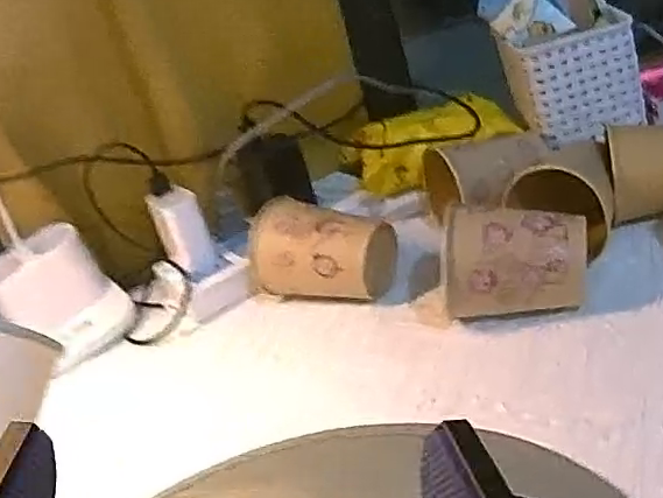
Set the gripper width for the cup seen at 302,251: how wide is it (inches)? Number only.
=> 2.4
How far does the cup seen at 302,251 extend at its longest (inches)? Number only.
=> 4.0
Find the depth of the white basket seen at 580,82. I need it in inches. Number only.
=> 19.2
